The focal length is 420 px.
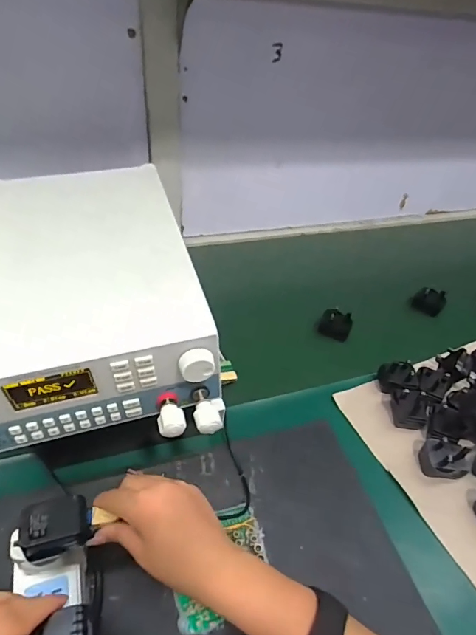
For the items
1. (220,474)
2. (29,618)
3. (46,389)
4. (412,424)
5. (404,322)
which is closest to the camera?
(29,618)

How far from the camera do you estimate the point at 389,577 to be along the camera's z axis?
39.9 centimetres

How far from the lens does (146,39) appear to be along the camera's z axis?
24.43 inches

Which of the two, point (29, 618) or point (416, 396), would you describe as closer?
point (29, 618)

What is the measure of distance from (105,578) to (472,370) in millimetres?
533

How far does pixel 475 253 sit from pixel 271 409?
61.9cm

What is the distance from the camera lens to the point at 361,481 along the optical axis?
46.7 cm

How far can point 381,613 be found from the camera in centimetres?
38.1

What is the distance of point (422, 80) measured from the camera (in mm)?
883

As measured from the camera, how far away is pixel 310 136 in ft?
3.14

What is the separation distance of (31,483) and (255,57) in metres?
0.82

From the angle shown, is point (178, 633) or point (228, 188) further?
point (228, 188)

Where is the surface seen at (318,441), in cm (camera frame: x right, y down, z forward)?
(9.9, 15.3, 50.3)

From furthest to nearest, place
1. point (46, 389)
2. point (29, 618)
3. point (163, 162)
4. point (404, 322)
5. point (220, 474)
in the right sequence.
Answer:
point (404, 322) → point (163, 162) → point (220, 474) → point (46, 389) → point (29, 618)

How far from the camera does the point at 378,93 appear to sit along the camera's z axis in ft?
2.93

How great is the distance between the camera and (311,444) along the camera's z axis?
502 mm

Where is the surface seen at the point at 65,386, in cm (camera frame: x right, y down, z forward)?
(-13.8, 5.6, 34.0)

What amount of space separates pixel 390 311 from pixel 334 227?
239mm

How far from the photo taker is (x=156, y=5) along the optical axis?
23.57 inches

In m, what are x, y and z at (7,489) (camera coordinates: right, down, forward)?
(-0.237, 0.177, 0.433)

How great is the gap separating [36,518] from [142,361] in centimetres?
15.2

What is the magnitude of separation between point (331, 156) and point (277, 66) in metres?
0.22

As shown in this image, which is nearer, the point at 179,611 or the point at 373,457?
the point at 179,611
